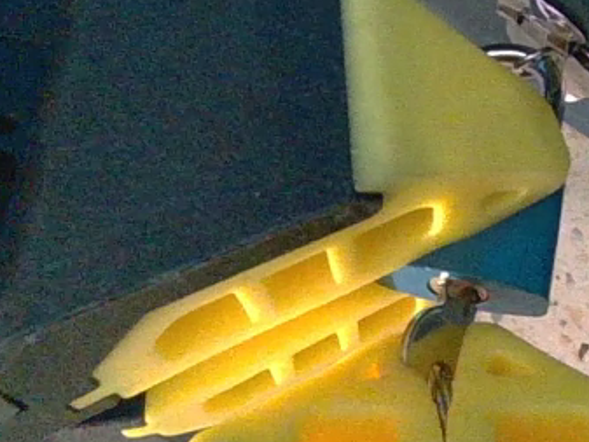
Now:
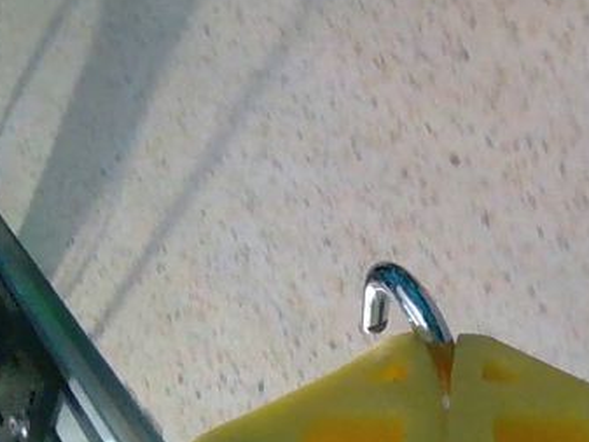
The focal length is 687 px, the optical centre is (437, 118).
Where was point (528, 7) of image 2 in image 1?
out of view
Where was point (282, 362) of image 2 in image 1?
out of view
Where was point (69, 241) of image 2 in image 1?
out of view
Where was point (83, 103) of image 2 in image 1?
out of view
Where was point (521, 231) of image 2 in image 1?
out of view
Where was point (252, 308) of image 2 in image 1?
out of view
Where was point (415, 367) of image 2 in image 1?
on the gripper
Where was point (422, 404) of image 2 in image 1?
on the gripper
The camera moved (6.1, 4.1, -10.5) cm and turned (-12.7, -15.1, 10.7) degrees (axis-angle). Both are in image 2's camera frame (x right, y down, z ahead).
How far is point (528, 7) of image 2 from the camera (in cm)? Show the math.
Match in image 1: out of view, so can't triangulate
Depth: about 22.6 cm
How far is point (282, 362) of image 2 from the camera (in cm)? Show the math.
Match in image 1: out of view, so can't triangulate
Depth: about 28.3 cm
